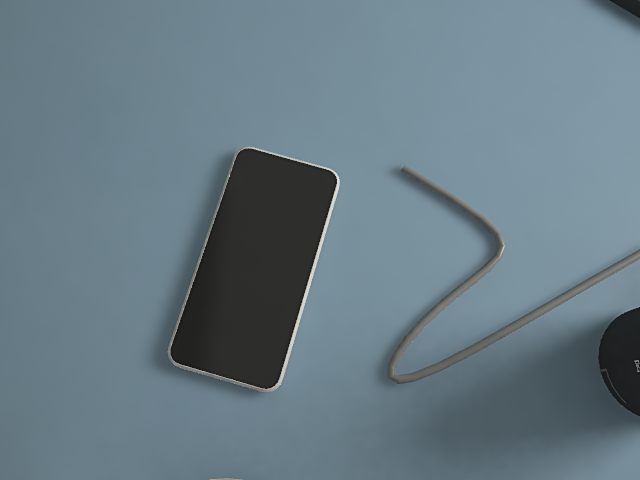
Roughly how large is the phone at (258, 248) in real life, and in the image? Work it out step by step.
Actual size ≈ 15.9 cm
Opposite edges: (220, 379), (286, 156)
Size in pixels = √((286 − 220)² + (379 − 156)²) = 233 px
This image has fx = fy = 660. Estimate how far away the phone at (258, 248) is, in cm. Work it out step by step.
Distance = focal length × actual size / size in pixels = 660 × 15.9 / 233 = 45.0 cm
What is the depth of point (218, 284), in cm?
44.0
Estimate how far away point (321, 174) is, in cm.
46.3
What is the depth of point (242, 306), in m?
0.44
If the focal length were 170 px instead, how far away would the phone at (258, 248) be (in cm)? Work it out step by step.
Distance = focal length × actual size / size in pixels = 170 × 15.9 / 233 = 11.6 cm
